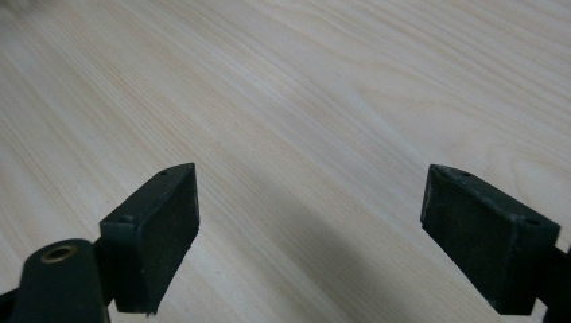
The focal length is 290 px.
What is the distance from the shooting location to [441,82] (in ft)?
0.555

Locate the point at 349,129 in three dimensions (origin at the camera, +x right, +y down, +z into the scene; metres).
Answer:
(0.037, -0.018, 0.165)

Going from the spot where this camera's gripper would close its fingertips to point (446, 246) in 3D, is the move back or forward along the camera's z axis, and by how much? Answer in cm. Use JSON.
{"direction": "back", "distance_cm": 2.5}

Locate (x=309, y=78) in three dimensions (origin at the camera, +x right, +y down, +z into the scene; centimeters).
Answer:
(1.5, -5.1, 17.8)

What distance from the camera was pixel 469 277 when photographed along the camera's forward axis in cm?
7.9

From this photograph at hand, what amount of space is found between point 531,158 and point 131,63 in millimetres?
243

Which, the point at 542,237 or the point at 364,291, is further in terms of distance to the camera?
the point at 364,291

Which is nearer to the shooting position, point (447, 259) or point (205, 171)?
point (447, 259)

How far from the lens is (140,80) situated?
18.9 cm

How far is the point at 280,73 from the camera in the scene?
0.181 m

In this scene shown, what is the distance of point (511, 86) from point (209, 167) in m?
0.177

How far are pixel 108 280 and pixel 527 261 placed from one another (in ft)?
0.310

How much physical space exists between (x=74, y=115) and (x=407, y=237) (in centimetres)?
21.0

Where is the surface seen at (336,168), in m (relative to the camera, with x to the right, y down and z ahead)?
(0.028, 0.004, 0.158)

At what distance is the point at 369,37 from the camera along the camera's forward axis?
7.25 inches

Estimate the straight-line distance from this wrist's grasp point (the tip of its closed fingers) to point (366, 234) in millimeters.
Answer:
54

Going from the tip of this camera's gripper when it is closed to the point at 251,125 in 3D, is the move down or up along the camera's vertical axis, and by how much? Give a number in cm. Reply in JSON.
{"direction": "up", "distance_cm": 3.0}

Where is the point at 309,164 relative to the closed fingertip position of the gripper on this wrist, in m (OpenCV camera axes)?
(0.005, -0.007, 0.048)

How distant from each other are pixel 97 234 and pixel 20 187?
61 mm

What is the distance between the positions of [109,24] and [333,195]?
198 mm

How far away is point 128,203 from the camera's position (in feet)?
0.233

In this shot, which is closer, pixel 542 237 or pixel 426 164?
pixel 542 237

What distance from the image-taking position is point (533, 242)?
0.209 ft

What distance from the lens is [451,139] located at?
15.8cm

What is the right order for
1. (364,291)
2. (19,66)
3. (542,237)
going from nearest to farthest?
(542,237)
(364,291)
(19,66)

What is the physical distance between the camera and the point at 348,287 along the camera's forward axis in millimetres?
139

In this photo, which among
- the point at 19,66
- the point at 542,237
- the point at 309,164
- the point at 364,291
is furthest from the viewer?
the point at 19,66
